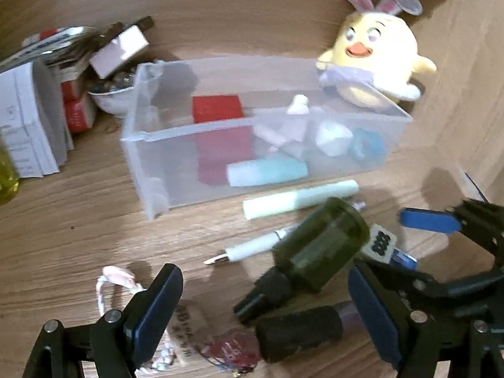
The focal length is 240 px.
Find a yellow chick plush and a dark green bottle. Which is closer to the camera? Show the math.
Yellow chick plush: at (376, 43), depth ≈ 27.5 cm
Dark green bottle: at (335, 233), depth ≈ 13.4 cm
Comparison: 13.4 < 27.5
Closer: dark green bottle
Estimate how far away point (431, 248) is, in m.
0.190
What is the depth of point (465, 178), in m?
0.286
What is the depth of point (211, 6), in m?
0.266
